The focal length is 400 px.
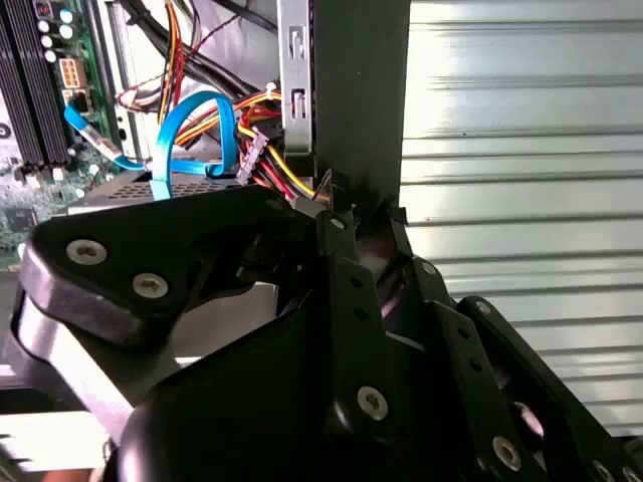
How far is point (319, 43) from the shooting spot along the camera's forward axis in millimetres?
147

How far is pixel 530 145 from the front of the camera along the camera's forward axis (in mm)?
341

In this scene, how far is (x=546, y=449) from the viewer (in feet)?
0.285

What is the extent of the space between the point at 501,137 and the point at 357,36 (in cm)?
23.7

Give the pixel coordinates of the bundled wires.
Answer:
(263, 166)

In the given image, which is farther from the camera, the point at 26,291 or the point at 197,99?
the point at 197,99

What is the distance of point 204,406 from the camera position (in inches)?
2.37

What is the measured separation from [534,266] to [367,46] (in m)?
0.326

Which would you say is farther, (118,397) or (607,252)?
(607,252)

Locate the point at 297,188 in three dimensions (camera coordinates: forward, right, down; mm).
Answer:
(161, -9, -20)

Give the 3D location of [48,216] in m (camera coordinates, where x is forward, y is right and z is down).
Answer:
(0.327, -0.225, -0.019)

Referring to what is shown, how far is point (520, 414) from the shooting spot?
9.7cm

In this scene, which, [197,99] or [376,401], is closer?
[376,401]

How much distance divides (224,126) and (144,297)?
0.543 feet

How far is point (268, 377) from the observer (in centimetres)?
7.0

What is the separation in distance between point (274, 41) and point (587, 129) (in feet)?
0.892

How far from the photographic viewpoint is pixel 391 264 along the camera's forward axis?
0.431 ft

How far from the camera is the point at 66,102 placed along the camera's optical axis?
28.7cm
